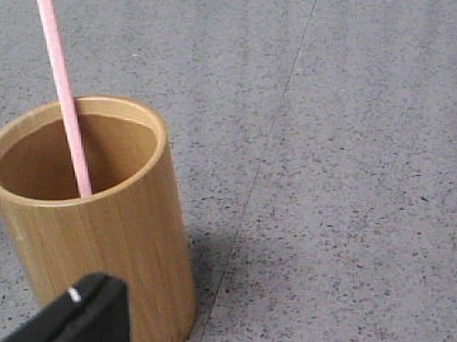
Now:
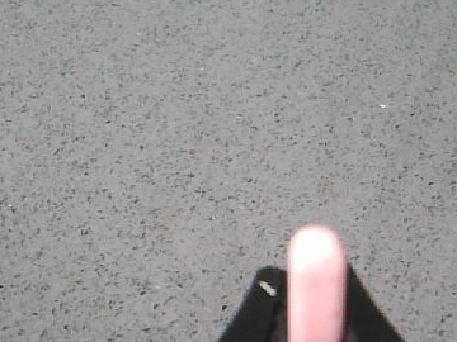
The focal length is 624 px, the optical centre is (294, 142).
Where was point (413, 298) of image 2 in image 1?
hidden
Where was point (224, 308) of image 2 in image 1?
hidden
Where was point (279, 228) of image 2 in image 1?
hidden
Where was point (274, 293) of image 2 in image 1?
on the gripper
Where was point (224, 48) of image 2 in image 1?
[20, 43]
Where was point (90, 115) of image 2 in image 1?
out of view
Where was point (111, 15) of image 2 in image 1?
out of view
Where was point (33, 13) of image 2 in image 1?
out of view
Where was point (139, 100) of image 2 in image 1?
out of view
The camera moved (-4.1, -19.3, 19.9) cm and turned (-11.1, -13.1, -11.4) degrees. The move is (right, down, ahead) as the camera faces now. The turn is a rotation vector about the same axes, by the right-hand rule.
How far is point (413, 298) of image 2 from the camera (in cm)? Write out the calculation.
Same point in image 1: hidden, so can't triangulate
Depth: about 30.6 cm
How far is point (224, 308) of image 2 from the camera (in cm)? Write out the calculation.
Same point in image 1: hidden, so can't triangulate
Depth: about 30.6 cm
